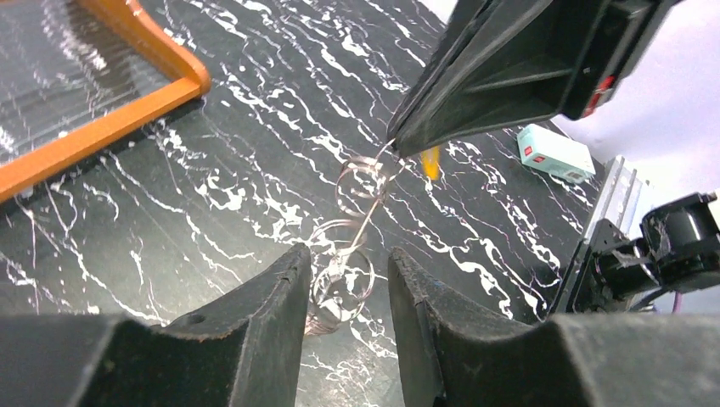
quick check: the point at (288, 295) or the point at (406, 181) closer to cam?
=> The point at (288, 295)
Work out how far the point at (493, 34) is from the camera's viewpoint.
=> 13.5 centimeters
how far is the point at (493, 34) from the point at (327, 390) in real life
=> 26.8 centimeters
Using depth, how far is the point at (406, 181) from the point at (359, 151)?
=> 6.5 centimeters
Compute the depth difference, the point at (233, 112) minus the point at (487, 125).
=> 21.6 centimeters
Please estimate how far the point at (487, 125) lies from the point at (233, 112).
=> 29.1 centimeters
What's the distance from my viewpoint to the point at (327, 390)?
=> 28.7 centimeters
